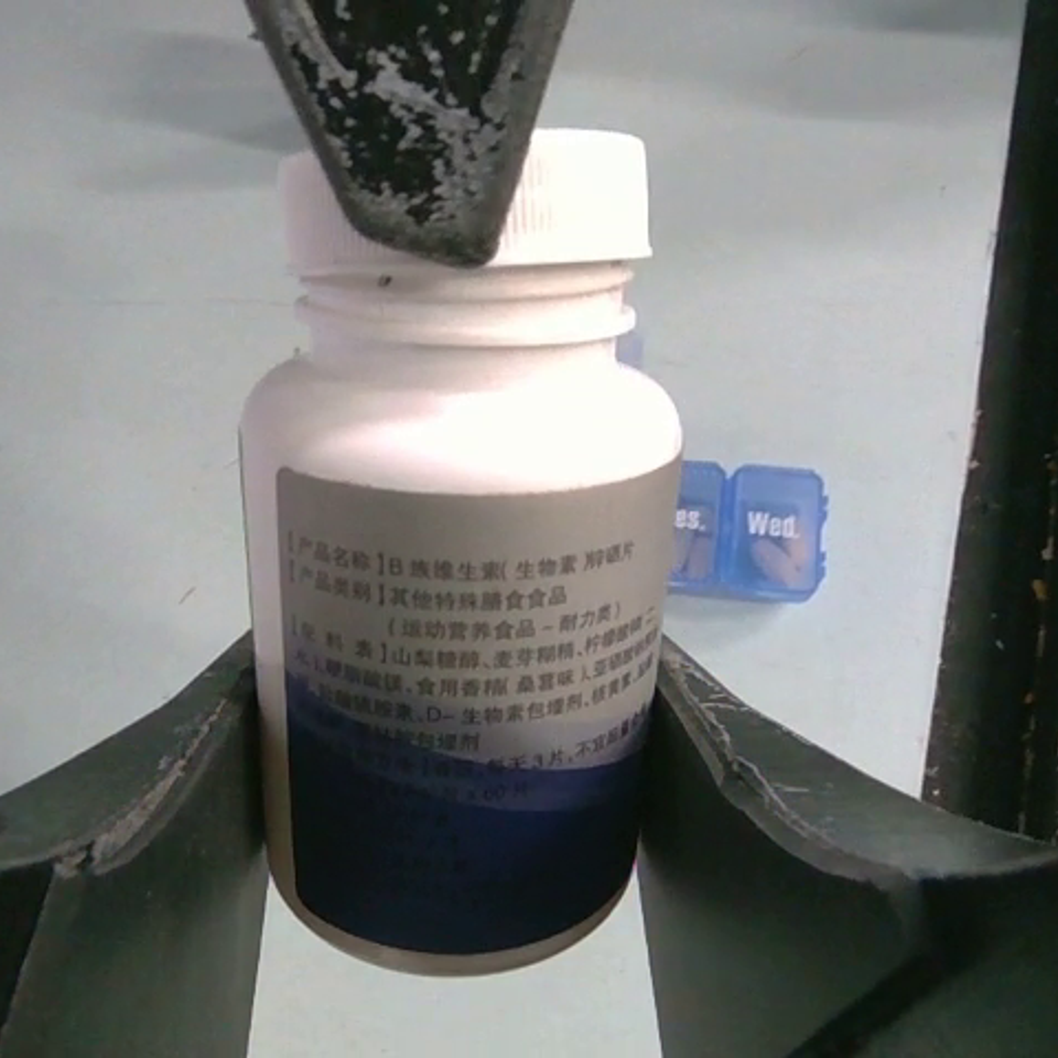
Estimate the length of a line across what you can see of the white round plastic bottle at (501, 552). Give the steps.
Actual size ≈ 4.6 cm
Endpoints: (251, 570), (671, 540)
Size in the image = √((671 - 251)² + (570 - 540)²) = 421 px
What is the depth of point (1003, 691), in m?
0.28
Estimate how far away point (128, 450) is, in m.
0.36
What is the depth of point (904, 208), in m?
0.34
